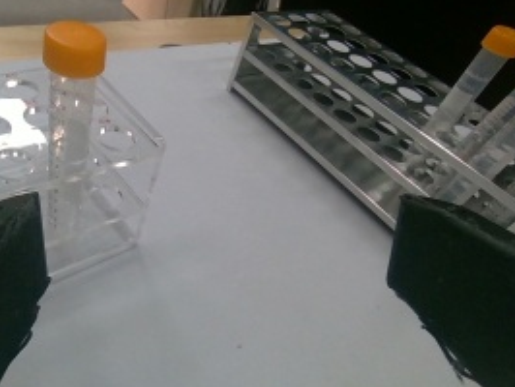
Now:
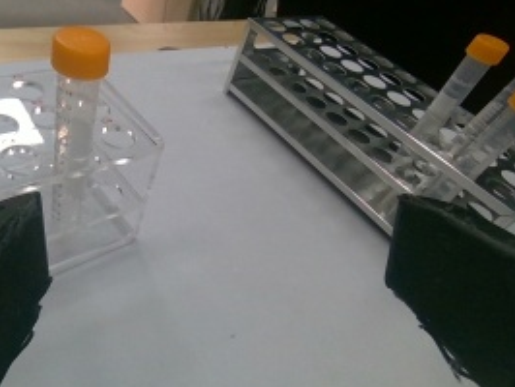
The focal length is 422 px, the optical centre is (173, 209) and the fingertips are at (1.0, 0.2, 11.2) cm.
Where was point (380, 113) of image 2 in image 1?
[390, 109]
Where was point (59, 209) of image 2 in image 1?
[55, 215]
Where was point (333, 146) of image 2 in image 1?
[341, 144]
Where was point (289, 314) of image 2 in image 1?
[296, 321]
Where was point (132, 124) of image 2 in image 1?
[132, 125]
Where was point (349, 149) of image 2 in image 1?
[358, 148]
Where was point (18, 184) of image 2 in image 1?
[11, 190]
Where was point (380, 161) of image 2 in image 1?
[390, 159]
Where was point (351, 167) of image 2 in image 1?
[359, 166]
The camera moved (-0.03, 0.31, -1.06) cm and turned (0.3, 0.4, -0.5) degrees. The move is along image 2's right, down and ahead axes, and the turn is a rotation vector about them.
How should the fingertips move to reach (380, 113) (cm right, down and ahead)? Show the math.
Match in image 1: (390, 109)
Lens distortion: small
Corrected for the turn = (390, 109) rotated by (-0.3, -0.4, 0.5) degrees = (387, 114)
Shift in x = 387 − 380 = 7 px, too small to triangulate
Depth by eye ≈ 28.8 cm
Right of the camera = (x − centre x) × depth ÷ focal length = (380 − 173) × 28.8 ÷ 422 = 14.1 cm
Down from the camera = (y − centre y) × depth ÷ focal length = (113 − 209) × 28.8 ÷ 422 = -6.6 cm
From the fingertips = (right, down, depth) − fingertips = (14.1, -6.6, 28.8) − (1.0, 0.2, 11.2) = (13.1, -6.8, 17.6) cm
Between the fingers? no
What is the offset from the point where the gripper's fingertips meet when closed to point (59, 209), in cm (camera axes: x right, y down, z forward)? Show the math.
Match in image 1: (55, 215)
Lens distortion: small
Corrected for the turn = (55, 215) rotated by (-0.3, -0.4, 0.5) degrees = (52, 216)
Shift in x = 52 − 59 = -7 px, too small to triangulate
Depth by eye ≈ 19.9 cm
Right of the camera = (x − centre x) × depth ÷ focal length = (59 − 173) × 19.9 ÷ 422 = -5.4 cm
Down from the camera = (y − centre y) × depth ÷ focal length = (209 − 209) × 19.9 ÷ 422 = 0.0 cm
From the fingertips = (right, down, depth) − fingertips = (-5.4, 0.0, 19.9) − (1.0, 0.2, 11.2) = (-6.4, -0.2, 8.7) cm
Between the fingers? no
